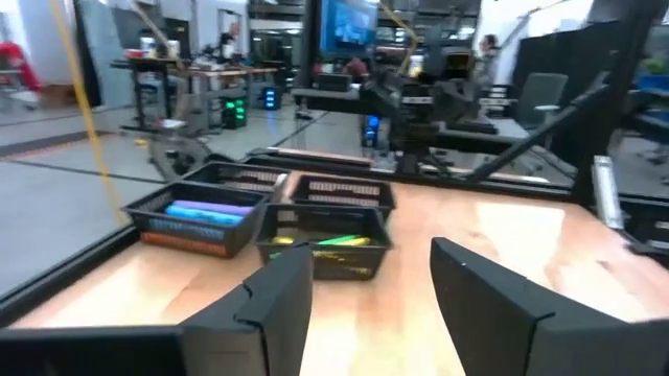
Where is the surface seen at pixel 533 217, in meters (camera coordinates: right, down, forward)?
(0.356, 0.047, 0.610)

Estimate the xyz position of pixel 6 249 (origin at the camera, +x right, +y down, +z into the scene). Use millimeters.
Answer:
(-1782, 310, 1808)

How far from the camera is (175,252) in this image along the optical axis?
423 millimetres

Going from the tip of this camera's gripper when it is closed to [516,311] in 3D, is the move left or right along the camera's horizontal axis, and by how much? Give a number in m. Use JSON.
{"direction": "right", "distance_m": 0.023}

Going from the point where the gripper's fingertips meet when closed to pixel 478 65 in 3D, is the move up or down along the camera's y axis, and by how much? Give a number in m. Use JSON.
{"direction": "up", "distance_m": 0.231}

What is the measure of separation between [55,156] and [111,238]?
3793 millimetres

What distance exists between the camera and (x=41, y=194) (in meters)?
2.46

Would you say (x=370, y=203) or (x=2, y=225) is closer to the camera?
(x=370, y=203)

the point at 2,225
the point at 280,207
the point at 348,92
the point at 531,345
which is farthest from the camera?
the point at 2,225

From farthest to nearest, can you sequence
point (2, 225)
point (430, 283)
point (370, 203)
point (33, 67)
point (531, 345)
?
point (33, 67), point (2, 225), point (370, 203), point (430, 283), point (531, 345)

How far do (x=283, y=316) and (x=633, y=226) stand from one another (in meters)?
0.87

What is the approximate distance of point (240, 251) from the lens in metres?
0.44

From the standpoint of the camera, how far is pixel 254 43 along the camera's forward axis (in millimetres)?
4870

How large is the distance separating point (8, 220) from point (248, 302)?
2.85 m

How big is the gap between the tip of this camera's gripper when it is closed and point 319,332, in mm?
238

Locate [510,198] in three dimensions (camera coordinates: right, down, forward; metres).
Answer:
(0.354, 0.015, 0.688)

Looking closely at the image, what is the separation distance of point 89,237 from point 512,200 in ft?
7.33

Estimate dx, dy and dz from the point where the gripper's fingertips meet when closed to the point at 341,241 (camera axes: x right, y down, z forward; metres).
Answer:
(-0.005, 0.047, 0.338)

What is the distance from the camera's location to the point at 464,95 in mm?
513

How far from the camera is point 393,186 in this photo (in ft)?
2.35

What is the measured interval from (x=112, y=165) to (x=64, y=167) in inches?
14.41

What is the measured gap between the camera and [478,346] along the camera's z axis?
0.08m

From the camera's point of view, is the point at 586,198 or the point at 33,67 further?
the point at 33,67

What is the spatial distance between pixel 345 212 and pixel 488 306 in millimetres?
401

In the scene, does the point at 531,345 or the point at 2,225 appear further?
the point at 2,225

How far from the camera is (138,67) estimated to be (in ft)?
12.18

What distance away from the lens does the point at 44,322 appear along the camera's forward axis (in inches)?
11.87
